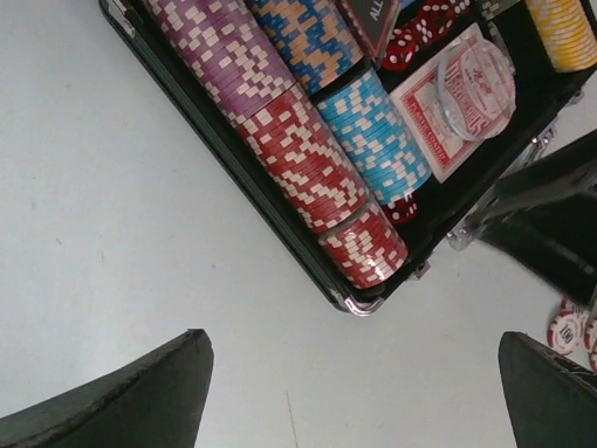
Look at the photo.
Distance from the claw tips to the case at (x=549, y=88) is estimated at 301 mm.
